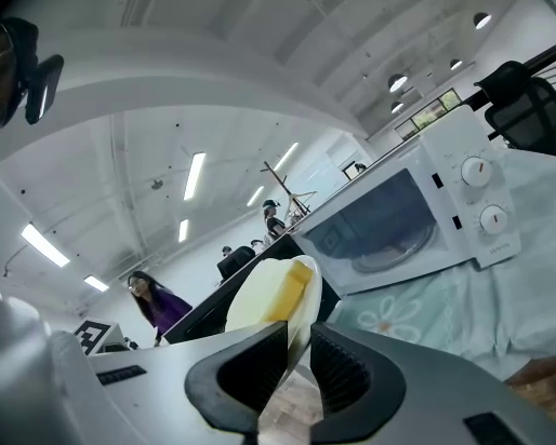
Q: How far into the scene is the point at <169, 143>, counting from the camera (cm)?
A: 278.5 centimeters
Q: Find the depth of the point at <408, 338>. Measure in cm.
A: 17.6 centimeters
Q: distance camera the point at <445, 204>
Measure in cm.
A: 18.7 centimeters
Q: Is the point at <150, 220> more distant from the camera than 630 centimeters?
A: nope
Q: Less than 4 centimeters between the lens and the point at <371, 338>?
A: nope
